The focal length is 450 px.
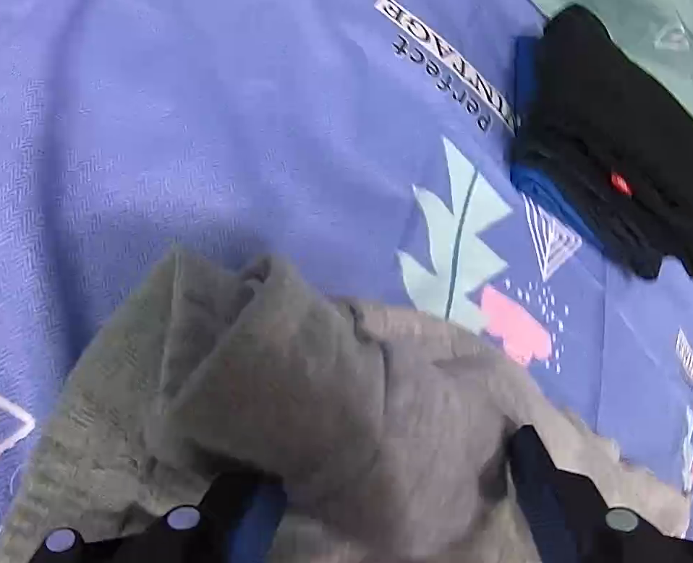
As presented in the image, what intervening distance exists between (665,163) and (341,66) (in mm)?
267

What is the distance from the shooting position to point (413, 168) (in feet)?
0.906

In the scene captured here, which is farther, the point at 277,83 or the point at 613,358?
the point at 613,358

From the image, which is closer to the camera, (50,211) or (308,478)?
(308,478)

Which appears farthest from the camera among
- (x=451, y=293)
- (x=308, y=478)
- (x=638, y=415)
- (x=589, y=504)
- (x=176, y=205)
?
(x=638, y=415)

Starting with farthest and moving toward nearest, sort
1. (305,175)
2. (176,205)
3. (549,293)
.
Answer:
(549,293)
(305,175)
(176,205)

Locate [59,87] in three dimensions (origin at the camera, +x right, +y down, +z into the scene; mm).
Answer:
(-135, -92, 162)

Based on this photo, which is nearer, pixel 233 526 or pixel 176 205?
pixel 233 526

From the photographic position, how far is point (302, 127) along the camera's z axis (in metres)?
0.234

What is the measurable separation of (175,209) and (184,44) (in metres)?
0.097

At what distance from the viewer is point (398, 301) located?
24.4cm

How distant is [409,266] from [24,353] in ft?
0.662

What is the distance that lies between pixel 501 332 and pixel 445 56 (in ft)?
0.715

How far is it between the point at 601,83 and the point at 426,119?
0.499 feet

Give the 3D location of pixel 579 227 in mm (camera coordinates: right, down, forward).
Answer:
(210, -53, 365)

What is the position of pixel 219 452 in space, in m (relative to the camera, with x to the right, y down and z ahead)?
(-0.031, 0.039, 0.096)

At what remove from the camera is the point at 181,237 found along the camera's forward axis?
18.4 cm

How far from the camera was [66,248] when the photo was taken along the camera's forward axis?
152 millimetres

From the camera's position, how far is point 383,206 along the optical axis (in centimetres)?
25.5

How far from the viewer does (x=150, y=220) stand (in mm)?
177

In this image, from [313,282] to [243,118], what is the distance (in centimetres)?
9.3

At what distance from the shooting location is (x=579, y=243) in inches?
15.09

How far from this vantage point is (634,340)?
1.398 ft
